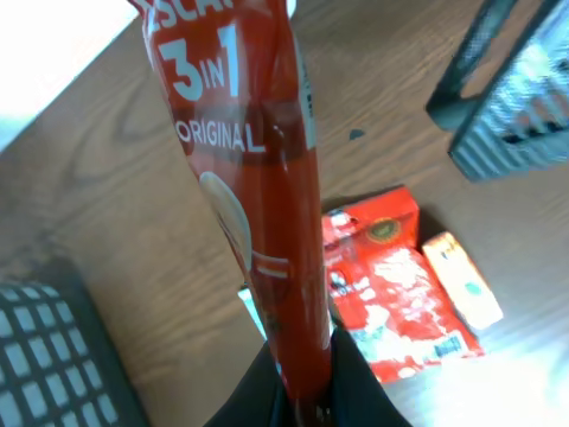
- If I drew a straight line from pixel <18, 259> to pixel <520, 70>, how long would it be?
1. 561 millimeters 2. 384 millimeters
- 1. 561 millimeters
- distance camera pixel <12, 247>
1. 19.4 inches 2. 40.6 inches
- 1. 19.4 inches
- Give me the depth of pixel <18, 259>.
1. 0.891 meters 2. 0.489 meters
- 2. 0.489 meters
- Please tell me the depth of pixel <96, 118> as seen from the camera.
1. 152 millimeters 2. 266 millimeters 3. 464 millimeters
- 3. 464 millimeters
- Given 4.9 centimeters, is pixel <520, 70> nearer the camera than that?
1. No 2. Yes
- 1. No
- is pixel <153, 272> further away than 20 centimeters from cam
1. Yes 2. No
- 1. Yes
